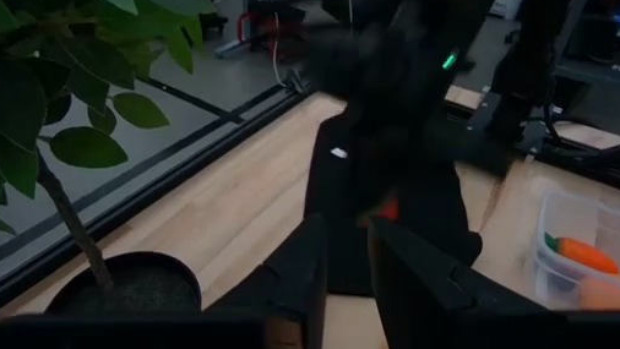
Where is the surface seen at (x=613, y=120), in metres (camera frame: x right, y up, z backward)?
(1.928, 0.343, -2.476)

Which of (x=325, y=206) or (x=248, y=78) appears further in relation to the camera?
(x=248, y=78)

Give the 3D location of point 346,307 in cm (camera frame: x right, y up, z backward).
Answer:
(4.0, -14.7, -43.7)

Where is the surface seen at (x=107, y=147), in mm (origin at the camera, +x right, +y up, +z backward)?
(-87, 12, -170)

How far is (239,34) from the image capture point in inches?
124.35

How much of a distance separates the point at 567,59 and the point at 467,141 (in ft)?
8.93

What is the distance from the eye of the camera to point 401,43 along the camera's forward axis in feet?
0.82

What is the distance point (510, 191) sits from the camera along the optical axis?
604 mm

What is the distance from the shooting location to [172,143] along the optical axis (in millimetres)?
2098

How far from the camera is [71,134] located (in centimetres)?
16.8

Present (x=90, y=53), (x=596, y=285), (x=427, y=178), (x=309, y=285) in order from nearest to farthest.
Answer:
1. (x=309, y=285)
2. (x=90, y=53)
3. (x=596, y=285)
4. (x=427, y=178)

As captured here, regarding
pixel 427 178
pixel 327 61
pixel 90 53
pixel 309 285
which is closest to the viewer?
pixel 309 285

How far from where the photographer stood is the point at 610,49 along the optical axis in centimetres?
237.5

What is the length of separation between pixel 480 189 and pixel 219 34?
3.13 metres

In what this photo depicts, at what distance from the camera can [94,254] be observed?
267 millimetres

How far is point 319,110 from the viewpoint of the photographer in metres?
0.76

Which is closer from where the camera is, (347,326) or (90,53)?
(90,53)

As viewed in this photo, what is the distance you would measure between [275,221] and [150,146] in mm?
1741

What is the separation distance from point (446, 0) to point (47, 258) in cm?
48.1

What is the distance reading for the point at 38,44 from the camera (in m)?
0.13

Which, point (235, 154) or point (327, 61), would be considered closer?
point (327, 61)

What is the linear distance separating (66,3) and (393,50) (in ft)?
0.58

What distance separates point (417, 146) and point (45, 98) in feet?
0.63
